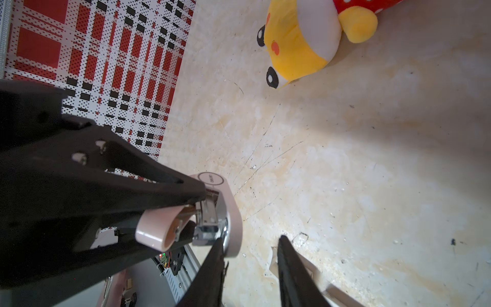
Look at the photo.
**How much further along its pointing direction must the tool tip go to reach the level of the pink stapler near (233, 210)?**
Approximately 24 mm

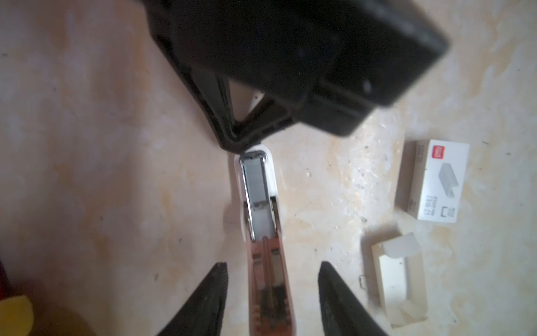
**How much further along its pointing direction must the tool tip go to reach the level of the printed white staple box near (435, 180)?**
Approximately 53 mm

